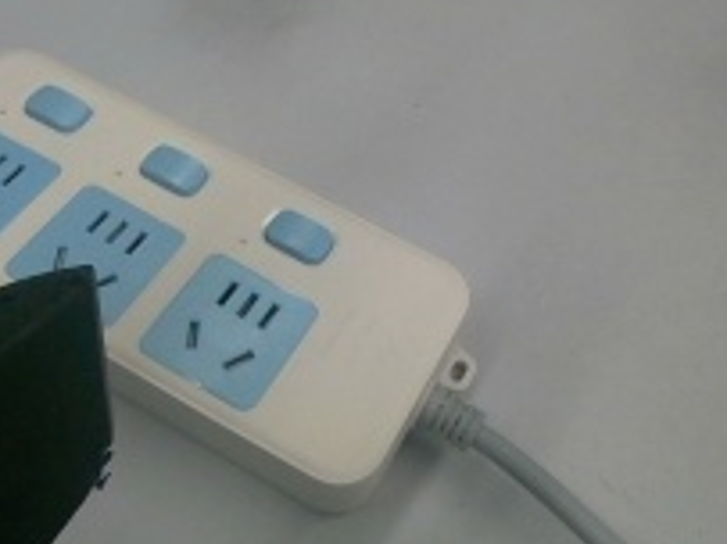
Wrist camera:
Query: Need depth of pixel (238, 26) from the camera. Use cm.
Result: 29.8
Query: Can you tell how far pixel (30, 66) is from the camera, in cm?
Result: 24.2
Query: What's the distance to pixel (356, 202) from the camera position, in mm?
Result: 262
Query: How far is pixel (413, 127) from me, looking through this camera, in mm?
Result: 280
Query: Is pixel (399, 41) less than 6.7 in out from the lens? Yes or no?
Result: No
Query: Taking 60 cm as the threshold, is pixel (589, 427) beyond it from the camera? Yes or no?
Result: No
